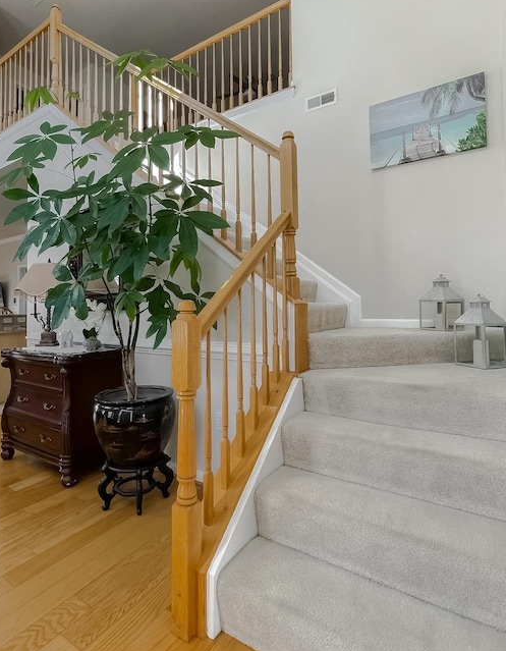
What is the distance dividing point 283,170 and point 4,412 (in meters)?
2.55

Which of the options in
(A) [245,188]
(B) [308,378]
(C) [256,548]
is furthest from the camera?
(A) [245,188]

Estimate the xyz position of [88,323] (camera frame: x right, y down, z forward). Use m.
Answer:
(-1.31, -0.02, 2.94)

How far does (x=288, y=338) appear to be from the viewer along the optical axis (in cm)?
195

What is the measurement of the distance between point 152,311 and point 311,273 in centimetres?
151

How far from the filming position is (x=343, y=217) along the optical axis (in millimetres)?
2979

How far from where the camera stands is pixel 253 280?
66.7 inches

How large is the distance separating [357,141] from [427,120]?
0.49 meters

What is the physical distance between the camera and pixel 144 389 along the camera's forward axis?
7.79 feet

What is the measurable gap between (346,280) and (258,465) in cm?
184

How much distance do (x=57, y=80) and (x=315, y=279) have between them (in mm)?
2957

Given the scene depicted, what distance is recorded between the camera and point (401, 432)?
60.3 inches

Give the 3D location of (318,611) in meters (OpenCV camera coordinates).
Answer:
(0.19, 0.84, 1.11)

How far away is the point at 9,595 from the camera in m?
1.41

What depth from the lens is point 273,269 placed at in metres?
1.89

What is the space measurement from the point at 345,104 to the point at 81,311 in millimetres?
2552

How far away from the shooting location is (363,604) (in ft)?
3.68

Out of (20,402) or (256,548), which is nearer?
(256,548)

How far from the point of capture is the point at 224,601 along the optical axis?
4.04ft

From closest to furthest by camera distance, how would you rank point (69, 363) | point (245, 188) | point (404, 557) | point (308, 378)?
point (404, 557), point (308, 378), point (69, 363), point (245, 188)

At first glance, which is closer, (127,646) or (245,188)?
(127,646)

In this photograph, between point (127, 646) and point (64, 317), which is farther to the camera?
point (64, 317)

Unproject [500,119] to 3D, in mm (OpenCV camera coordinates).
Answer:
(1539, -1283, 2360)
